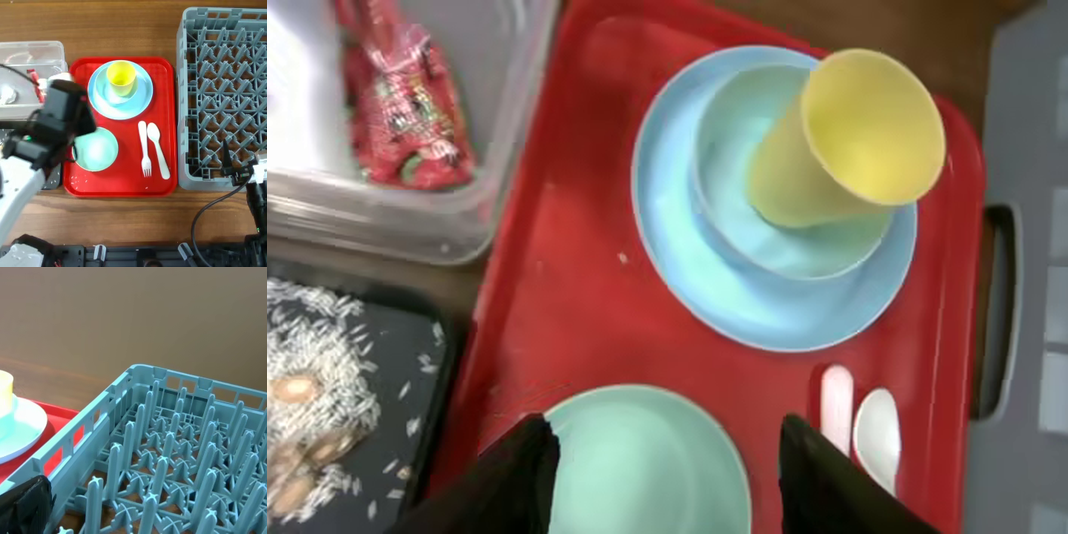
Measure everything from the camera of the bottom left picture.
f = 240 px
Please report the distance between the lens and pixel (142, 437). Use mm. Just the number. 397
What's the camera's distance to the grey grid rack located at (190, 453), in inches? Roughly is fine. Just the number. 15
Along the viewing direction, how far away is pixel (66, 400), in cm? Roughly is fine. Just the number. 54
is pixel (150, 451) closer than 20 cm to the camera no
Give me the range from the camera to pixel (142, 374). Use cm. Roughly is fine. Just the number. 49
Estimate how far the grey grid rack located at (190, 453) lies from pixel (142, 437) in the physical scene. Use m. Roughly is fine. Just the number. 0.08
